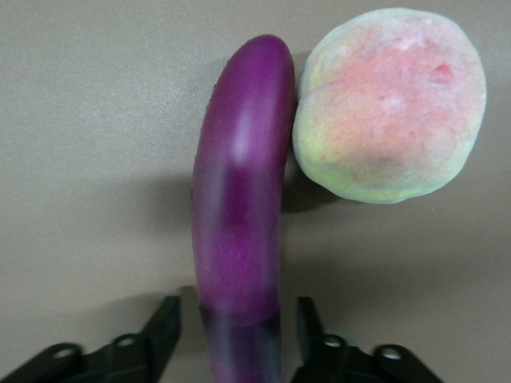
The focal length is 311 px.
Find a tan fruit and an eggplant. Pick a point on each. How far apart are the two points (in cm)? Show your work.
Tan fruit: pixel (391, 105), depth ~ 10.1 cm
Eggplant: pixel (240, 200), depth ~ 12.5 cm
Difference in the image plane ~ 6.0 cm
Depth difference = 12.5 - 10.1 = 2.4 cm
Distance = sqrt(difference in the image plane**2 + depth difference**2) = sqrt(6.0**2 + 2.4**2) = 6.5 cm
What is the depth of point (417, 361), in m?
0.100
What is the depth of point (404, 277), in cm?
18.1
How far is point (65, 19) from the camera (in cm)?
14.1
